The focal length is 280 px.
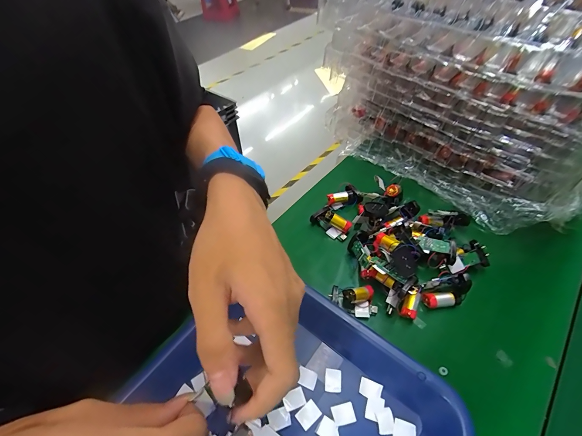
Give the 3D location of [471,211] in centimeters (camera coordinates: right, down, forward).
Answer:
(24.6, -0.9, 38.3)

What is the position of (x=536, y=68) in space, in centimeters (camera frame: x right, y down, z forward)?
(24.3, -14.8, 27.8)

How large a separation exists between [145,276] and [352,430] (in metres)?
0.24

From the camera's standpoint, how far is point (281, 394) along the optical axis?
0.520 ft

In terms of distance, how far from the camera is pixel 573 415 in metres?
0.42

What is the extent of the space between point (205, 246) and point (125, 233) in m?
0.15

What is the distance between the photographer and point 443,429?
0.778 ft

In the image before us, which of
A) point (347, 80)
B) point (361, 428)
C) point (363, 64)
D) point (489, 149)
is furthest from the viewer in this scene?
point (347, 80)

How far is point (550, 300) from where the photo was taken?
0.40 meters

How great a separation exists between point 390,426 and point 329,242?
20.3cm

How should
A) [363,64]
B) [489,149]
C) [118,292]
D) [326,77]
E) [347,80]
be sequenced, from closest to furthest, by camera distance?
[118,292] < [489,149] < [363,64] < [347,80] < [326,77]

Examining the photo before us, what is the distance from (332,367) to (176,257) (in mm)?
193

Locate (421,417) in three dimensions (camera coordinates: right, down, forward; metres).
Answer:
(0.116, 0.177, 0.249)

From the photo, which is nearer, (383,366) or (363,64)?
(383,366)

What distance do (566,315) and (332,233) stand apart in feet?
1.17

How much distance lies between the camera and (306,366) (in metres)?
0.28

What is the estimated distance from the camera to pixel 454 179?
400mm

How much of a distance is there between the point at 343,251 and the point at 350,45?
25.1 centimetres

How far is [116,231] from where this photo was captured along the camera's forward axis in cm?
28.5

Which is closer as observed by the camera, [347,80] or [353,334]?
[353,334]

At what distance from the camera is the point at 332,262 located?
0.36m

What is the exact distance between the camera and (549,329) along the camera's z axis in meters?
0.41

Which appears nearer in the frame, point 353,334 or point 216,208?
point 216,208
